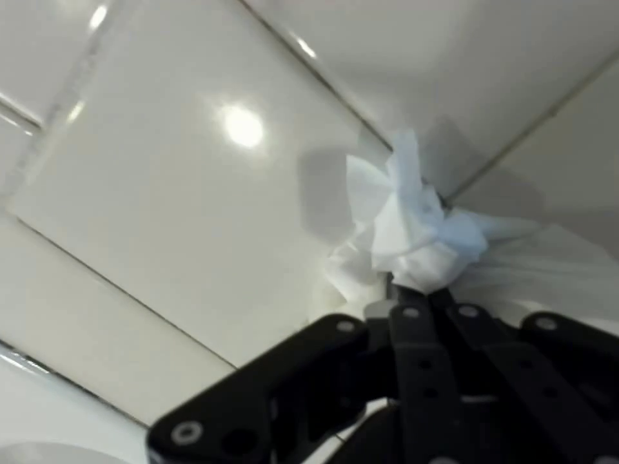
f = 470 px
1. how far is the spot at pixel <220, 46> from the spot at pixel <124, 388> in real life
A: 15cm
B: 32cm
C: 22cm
A
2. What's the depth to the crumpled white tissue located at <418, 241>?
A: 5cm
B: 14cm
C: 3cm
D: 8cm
B
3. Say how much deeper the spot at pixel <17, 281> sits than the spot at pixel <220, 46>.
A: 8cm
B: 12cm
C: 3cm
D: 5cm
D
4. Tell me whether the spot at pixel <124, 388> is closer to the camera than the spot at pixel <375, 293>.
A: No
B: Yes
A
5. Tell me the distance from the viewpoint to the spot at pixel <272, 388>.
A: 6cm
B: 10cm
B
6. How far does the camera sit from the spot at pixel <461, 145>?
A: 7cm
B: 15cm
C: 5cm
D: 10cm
B
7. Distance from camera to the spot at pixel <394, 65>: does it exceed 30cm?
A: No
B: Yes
A
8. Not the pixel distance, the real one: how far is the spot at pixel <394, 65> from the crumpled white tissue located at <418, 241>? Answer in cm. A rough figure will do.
5cm
